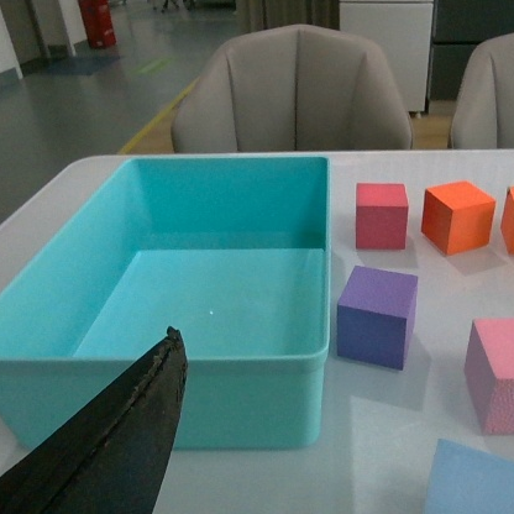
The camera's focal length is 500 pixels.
Is it untrue that the purple block at pixel x=376, y=307 is not right of the pale blue block at pixel x=472, y=482? -> no
Suppose we store range-from-camera for the purple block at pixel x=376, y=307 and the pale blue block at pixel x=472, y=482. Which gets the minimum of the two ranges, the pale blue block at pixel x=472, y=482 or the purple block at pixel x=376, y=307? -> the pale blue block
If the photo is flipped horizontally, on which side of the pale blue block at pixel x=472, y=482 would the purple block at pixel x=376, y=307 appear: right or left? -> right
If a second camera were placed far out along the first camera's view direction, facing back at it, which object would it see as more distant, the pale blue block at pixel x=472, y=482 or the purple block at pixel x=376, y=307? -> the pale blue block
